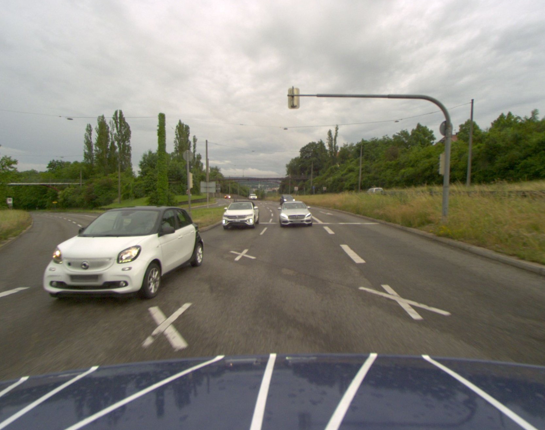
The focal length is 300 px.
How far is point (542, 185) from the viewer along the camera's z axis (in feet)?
76.5

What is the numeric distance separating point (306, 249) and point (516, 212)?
21.8ft

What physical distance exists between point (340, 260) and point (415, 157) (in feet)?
172

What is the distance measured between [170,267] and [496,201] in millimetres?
12843

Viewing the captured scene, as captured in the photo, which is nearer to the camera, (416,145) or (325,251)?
(325,251)

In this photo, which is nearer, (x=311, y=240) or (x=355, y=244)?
(x=355, y=244)

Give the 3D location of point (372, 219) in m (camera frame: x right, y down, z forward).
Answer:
(6.41, 0.30, 19.09)

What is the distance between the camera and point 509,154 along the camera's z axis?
3189 cm

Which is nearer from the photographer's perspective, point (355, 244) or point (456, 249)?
point (456, 249)

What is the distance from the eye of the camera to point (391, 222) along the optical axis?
1596cm

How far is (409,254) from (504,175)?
105 feet

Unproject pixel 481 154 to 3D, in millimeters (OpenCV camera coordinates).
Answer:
(25022, -7241, 35237)

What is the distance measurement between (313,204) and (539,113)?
3337cm

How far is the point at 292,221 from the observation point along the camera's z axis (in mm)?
17199

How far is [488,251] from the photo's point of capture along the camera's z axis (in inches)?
315

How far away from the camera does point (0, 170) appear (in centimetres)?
3544

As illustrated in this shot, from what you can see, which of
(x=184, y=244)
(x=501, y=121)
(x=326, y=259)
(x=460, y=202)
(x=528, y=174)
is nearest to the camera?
(x=184, y=244)

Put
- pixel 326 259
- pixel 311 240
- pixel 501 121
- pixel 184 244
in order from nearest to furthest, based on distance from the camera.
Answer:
pixel 184 244, pixel 326 259, pixel 311 240, pixel 501 121

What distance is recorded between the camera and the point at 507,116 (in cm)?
5938

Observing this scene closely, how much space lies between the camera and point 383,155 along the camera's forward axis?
76303mm

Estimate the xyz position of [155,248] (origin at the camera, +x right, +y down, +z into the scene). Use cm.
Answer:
(-203, 58, 521)

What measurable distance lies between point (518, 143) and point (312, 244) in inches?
1375

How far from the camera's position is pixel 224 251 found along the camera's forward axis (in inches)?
404
